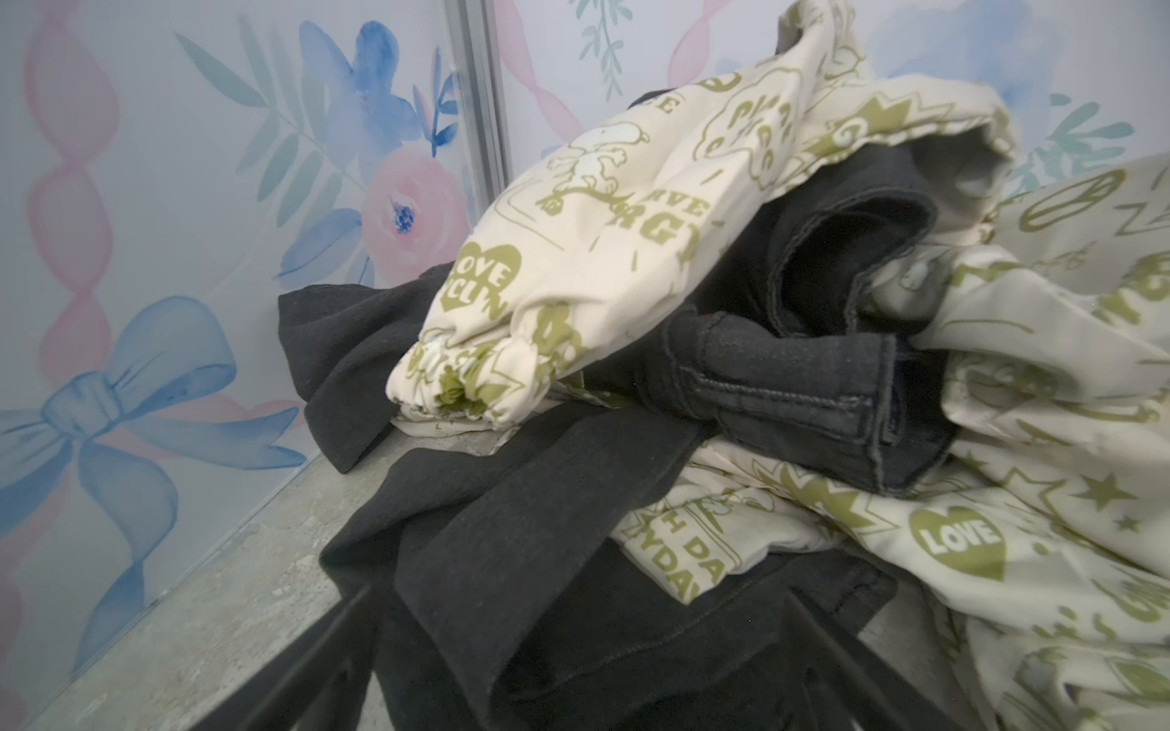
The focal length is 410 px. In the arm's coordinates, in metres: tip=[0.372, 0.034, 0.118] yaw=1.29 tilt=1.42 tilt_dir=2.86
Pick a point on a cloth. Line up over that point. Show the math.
Cloth: pixel (607, 232)
Spot straight below the gripper: (578, 690)
Gap right in the picture ≈ 0.013 m
Gap up in the picture ≈ 0.077 m
Picture right, in the arm's axes = (cos(yaw), sin(yaw)) = (cos(1.29), sin(1.29)) = (0.277, 0.961)
Picture up, in the arm's axes = (-sin(yaw), cos(yaw)) = (-0.961, 0.277)
Move = gap right × picture right + gap up × picture up = 0.013 × (0.277, 0.961) + 0.077 × (-0.961, 0.277) = (-0.070, 0.034) m
Target = tip + move = (0.372, 0.034) + (-0.070, 0.034) = (0.302, 0.068) m
Distance to move = √((-0.070)² + 0.034²) = 0.078 m
Lined up before the move (within 0.02 m)? 0.078 ≥ 0.02, so no
